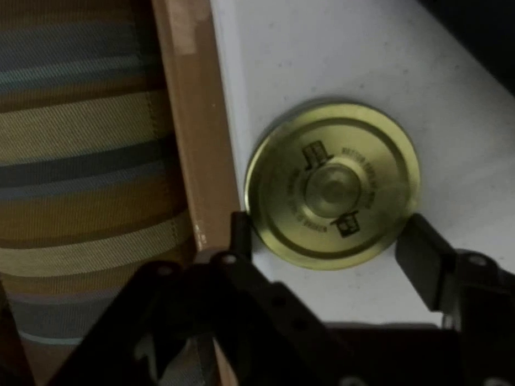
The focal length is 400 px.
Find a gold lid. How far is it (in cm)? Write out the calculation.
Pixel: (332, 183)
Edge pixels: (245, 186), (419, 186)
Size in the image = 419 - 245 = 174 px
Physical size ≈ 6.6 cm
Depth = focal length × physical size / size in the image = 400 × 6.6 / 174 = 15.2 cm
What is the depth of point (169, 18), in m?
0.170
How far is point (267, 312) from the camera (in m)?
0.091
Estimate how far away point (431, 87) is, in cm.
14.9
